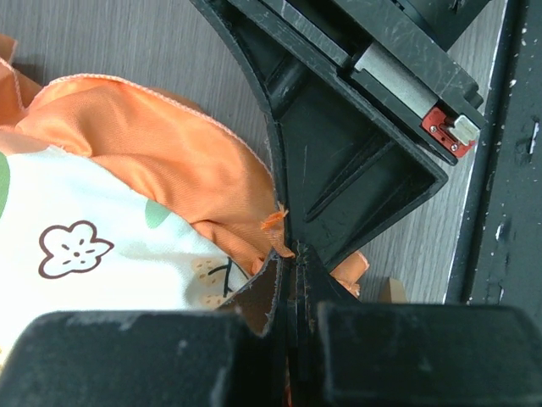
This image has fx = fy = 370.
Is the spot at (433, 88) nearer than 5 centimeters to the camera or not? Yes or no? no
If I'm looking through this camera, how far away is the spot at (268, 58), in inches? approximately 4.7 inches
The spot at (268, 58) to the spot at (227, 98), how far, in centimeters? approximately 15.1 centimeters
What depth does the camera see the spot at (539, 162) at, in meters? approximately 0.205 meters
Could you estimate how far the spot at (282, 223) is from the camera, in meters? approximately 0.153 meters
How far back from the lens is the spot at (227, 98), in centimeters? approximately 26.5 centimeters
